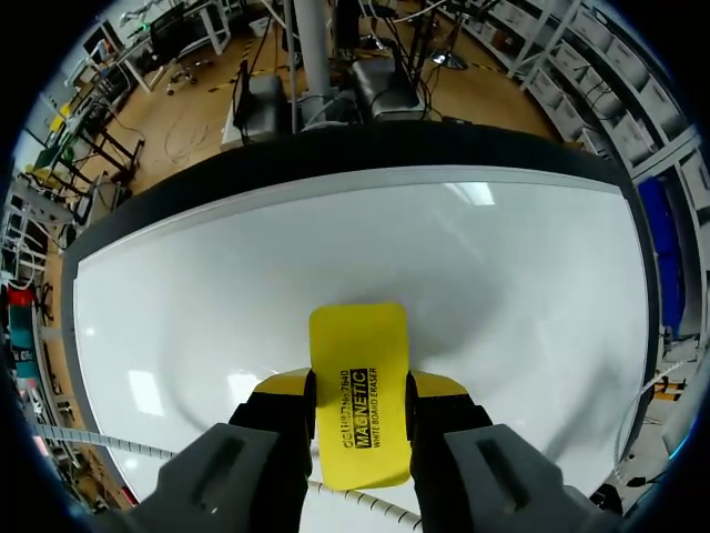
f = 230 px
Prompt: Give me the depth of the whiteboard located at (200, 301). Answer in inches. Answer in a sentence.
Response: The whiteboard located at (200, 301) appears at a camera distance of 5.5 inches.

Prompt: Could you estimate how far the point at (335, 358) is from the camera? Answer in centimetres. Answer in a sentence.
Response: In camera coordinates, the point at (335, 358) has a depth of 9.7 centimetres.

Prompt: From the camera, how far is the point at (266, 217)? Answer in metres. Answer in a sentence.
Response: The distance between the lens and the point at (266, 217) is 0.152 metres.

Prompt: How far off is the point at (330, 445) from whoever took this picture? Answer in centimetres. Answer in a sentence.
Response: The point at (330, 445) is at a depth of 8.6 centimetres.

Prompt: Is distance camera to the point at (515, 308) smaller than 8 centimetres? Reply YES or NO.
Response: NO

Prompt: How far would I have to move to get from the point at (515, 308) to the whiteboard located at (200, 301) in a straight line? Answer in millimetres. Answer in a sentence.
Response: A straight line from the point at (515, 308) to the whiteboard located at (200, 301) would be 233 millimetres long.

